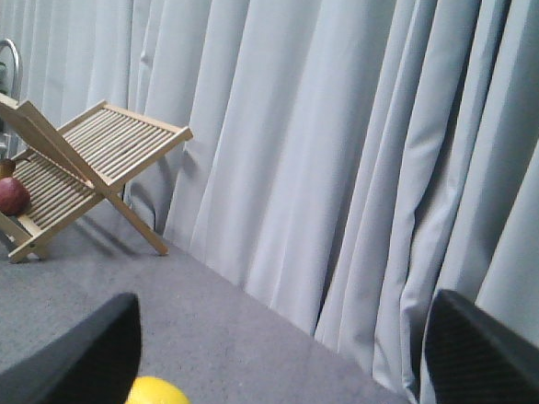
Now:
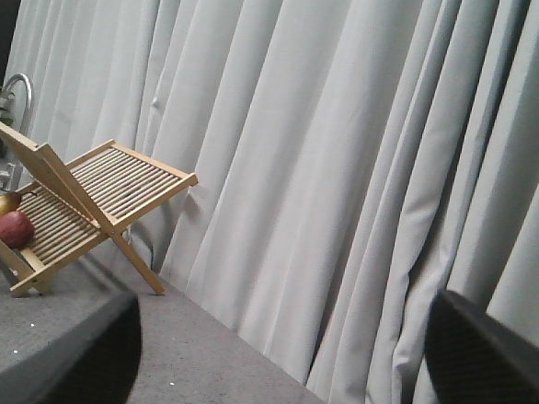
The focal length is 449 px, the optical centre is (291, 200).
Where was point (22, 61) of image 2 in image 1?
[9, 28]
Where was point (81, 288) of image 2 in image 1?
[82, 252]
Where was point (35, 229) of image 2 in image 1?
[31, 196]
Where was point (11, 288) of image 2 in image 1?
[9, 254]
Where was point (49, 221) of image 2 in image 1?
[44, 186]
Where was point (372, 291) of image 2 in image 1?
[377, 234]
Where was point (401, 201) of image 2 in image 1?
[404, 134]
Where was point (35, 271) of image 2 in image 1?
[32, 235]
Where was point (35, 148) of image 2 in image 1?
[16, 106]
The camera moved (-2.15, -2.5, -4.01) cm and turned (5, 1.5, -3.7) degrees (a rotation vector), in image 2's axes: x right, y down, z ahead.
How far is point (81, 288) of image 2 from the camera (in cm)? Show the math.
In image 1: (82, 252)
Lens distortion: small
Corrected for the turn = (82, 252) rotated by (-5, -1.5, 3.7) degrees = (60, 279)
Parallax in x = 60 − 81 = -21 px
Pixels from centre = 60 − 291 = -231 px
Depth = (focal length × move right − pixels from centre × move ahead) ÷ parallax = (449 × (-2.15) − (-231) × (-4.01)) ÷ (-21) = (-965.35 − 926.31) ÷ (-21) = -1891.66 ÷ (-21) = 90.1 cm
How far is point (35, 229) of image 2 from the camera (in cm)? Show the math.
In image 1: (31, 196)
Lens distortion: small
Corrected for the turn = (31, 196) rotated by (-5, -1.5, 3.7) degrees = (14, 218)
Parallax in x = 14 − 35 = -21 px
Pixels from centre = 14 − 291 = -277 px
Depth = (focal length × move right − pixels from centre × move ahead) ÷ parallax = (449 × (-2.15) − (-277) × (-4.01)) ÷ (-21) = (-965.35 − 1110.77) ÷ (-21) = -2076.12 ÷ (-21) = 98.9 cm
